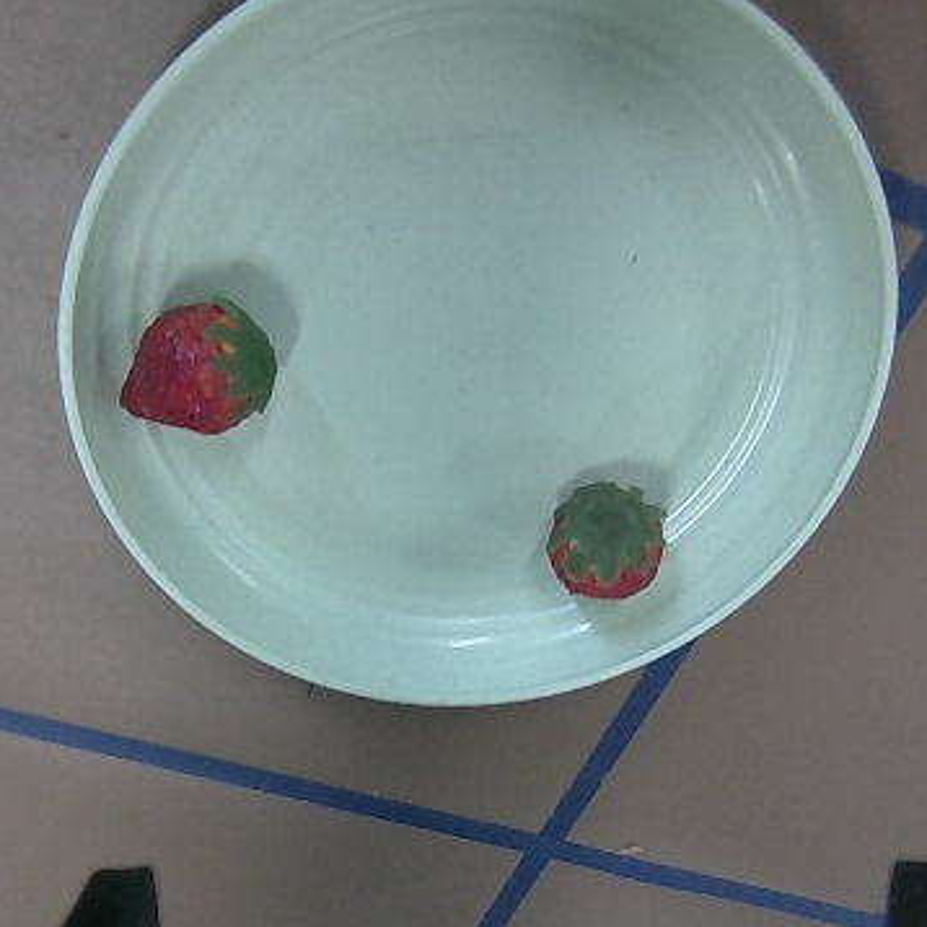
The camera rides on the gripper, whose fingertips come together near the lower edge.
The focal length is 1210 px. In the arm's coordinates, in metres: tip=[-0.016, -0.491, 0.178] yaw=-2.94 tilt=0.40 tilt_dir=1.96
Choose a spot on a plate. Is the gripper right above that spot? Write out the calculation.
Plate: pixel (547, 229)
Spot straight below the gripper: (432, 362)
Gap right in the image ≈ 0.028 m
Gap up in the image ≈ 0.032 m
Image right, in the arm's axes = (cos(yaw), sin(yaw)) = (cos(-2.94), sin(-2.94)) = (-0.980, -0.200)
Image up, in the arm's axes = (-sin(yaw), cos(yaw)) = (0.200, -0.980)
Move = gap right × image right + gap up × image up = 0.028 × (-0.980, -0.200) + 0.032 × (0.200, -0.980) = (-0.021, -0.037) m
New position = tip + move = (-0.016, -0.491) + (-0.021, -0.037) = (-0.037, -0.528) m
Distance to move = √((-0.021)² + (-0.037)²) = 0.043 m
Lined up (within 0.02 m)? 0.043 ≥ 0.02, so no
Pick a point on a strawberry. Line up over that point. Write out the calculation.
Strawberry: pixel (200, 371)
Spot straight below the gripper: (432, 362)
Gap right in the image ≈ -0.054 m
Gap up in the image ≈ 0.012 m
Image right, in the arm's axes = (cos(yaw), sin(yaw)) = (cos(-2.94), sin(-2.94)) = (-0.980, -0.200)
Image up, in the arm's axes = (-sin(yaw), cos(yaw)) = (0.200, -0.980)
Move = gap right × image right + gap up × image up = -0.054 × (-0.980, -0.200) + 0.012 × (0.200, -0.980) = (0.055, -0.001) m
New position = tip + move = (-0.016, -0.491) + (0.055, -0.001) = (0.039, -0.492) m
Distance to move = √(0.055² + (-0.001)²) = 0.055 m
Lined up to begin with (within 0.02 m)? 0.055 ≥ 0.02, so no
